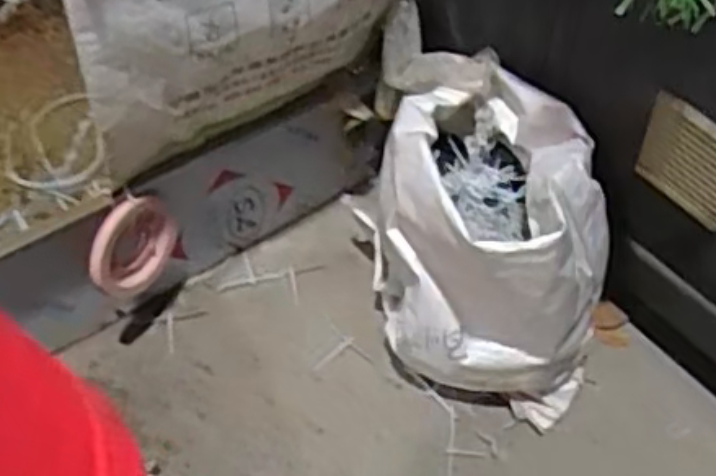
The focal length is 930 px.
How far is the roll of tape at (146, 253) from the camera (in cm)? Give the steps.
Edges: (159, 200), (101, 291)
True size: about 15.6 cm
Size in pixels = sqrt((159 - 101)^2 + (291 - 200)^2) = 108 px
Distance = focal length * true size / size in pixels = 930 * 15.6 / 108 = 134.3 cm
